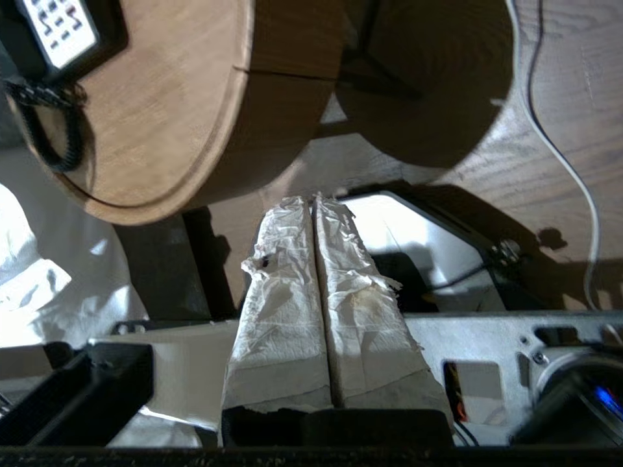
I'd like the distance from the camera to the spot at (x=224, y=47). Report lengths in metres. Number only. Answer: 0.318
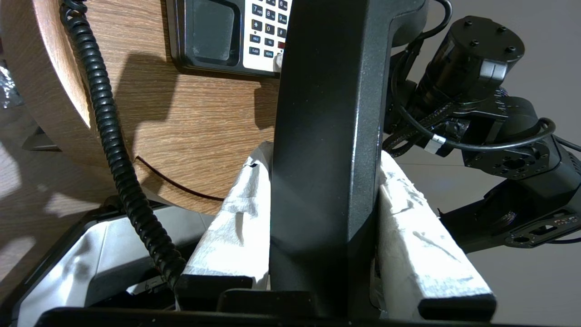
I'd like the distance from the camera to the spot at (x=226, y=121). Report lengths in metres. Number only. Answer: 0.352
